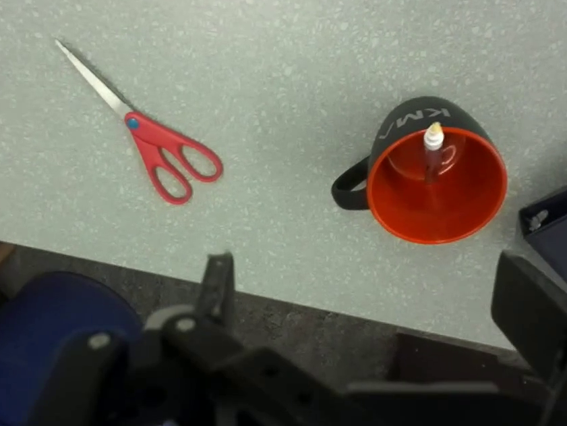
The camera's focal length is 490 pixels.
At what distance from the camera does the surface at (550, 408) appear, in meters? Approx. 0.081 m.
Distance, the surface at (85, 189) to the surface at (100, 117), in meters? Approx. 0.083 m.
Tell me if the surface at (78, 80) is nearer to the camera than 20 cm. No.
